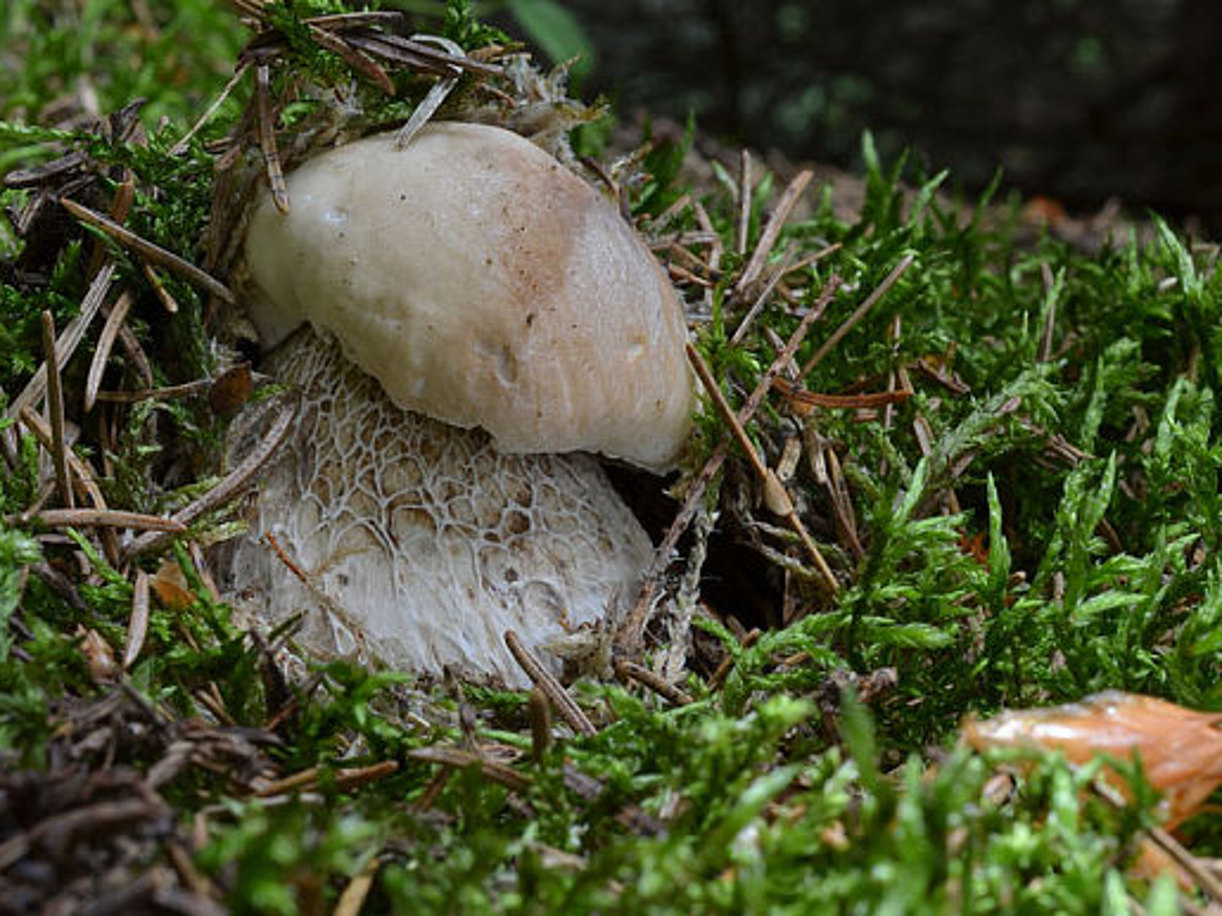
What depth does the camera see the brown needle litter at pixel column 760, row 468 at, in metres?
0.16 metres

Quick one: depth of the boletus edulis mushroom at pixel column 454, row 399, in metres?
0.14 metres

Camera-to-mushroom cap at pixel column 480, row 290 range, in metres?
0.14 metres

